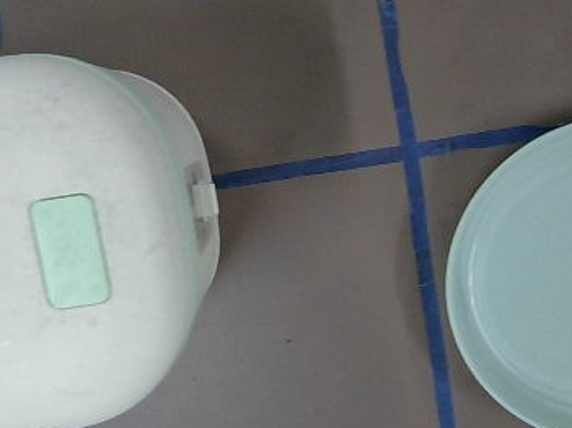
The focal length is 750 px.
(1) Which is further into the scene, pixel (x=5, y=117) or pixel (x=318, y=72)?
Solution: pixel (x=318, y=72)
(2) How far does the camera sit from pixel (x=212, y=334)?
Solution: 0.496 meters
(3) How far does the camera sit from pixel (x=48, y=366)?
Solution: 0.307 meters
(4) Is pixel (x=556, y=166) nearer the camera than pixel (x=52, y=77) is? Return a boolean.
Solution: false
(5) depth from camera for pixel (x=140, y=316)
Solution: 0.307 meters
(6) distance from pixel (x=140, y=316) to pixel (x=556, y=166)?
Solution: 0.276 meters
